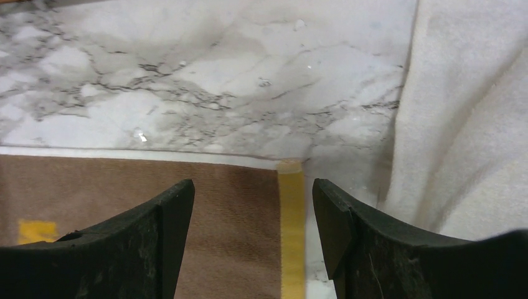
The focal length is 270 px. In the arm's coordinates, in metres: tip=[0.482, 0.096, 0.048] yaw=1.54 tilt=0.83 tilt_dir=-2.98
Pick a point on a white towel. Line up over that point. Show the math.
White towel: pixel (457, 194)
Going straight down, the gripper lands at: (264, 176)
Error right in the image ≈ 0.098 m
Error up in the image ≈ 0.000 m
Image right, in the arm's axes = (cos(yaw), sin(yaw)) = (cos(1.54), sin(1.54)) = (0.031, 1.000)
Image up, in the arm's axes = (-sin(yaw), cos(yaw)) = (-1.000, 0.031)
Move = error right × image right + error up × image up = 0.098 × (0.031, 1.000) + 0.000 × (-1.000, 0.031) = (0.003, 0.098) m
New position = tip + move = (0.482, 0.096) + (0.003, 0.098) = (0.485, 0.194) m
Length of the move = √(0.003² + 0.098²) = 0.098 m
Lined up before moving (within 0.02 m)? 0.098 ≥ 0.02, so no
